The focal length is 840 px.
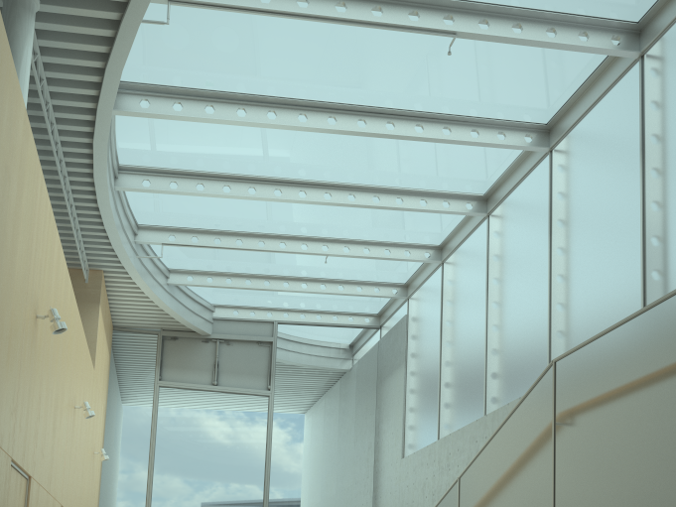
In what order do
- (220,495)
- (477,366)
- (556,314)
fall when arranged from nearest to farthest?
(556,314), (477,366), (220,495)

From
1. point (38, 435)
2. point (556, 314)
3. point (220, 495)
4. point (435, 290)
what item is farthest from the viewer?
point (220, 495)

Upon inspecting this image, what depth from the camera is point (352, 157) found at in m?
10.0

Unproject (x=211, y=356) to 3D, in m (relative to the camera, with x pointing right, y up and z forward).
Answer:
(-2.21, -1.78, 14.86)

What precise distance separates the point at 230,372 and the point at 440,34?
8.64 metres

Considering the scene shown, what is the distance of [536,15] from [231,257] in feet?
21.0

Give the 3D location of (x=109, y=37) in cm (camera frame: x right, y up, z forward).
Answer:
(-175, 159, 717)

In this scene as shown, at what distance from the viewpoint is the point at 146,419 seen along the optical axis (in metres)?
14.2

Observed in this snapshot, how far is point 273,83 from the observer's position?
8.63 m

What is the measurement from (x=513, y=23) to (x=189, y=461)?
9.15 meters

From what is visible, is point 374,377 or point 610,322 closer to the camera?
point 610,322

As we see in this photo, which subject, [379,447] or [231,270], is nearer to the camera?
[231,270]

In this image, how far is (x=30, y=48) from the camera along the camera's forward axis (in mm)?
6283

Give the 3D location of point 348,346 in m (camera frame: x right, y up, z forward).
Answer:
(0.20, -1.66, 15.43)

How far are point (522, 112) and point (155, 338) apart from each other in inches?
314

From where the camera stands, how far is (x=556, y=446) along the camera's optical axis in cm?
471

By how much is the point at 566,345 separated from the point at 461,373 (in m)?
2.95

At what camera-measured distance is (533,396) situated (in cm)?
513

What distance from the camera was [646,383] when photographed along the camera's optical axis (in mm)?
3949

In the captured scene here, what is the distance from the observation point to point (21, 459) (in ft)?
18.8

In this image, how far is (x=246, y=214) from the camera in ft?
37.6

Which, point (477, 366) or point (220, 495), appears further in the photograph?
point (220, 495)

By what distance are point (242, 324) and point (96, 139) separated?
7.17 meters
